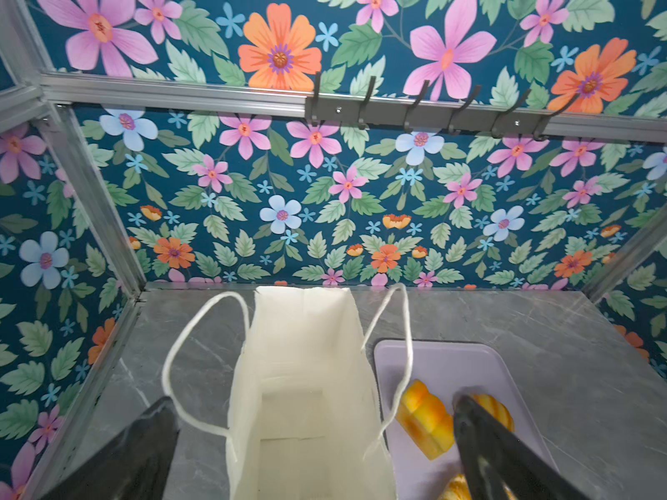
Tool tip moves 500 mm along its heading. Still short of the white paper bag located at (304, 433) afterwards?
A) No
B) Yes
A
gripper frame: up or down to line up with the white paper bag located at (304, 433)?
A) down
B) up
A
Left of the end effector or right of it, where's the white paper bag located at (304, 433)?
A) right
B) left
B
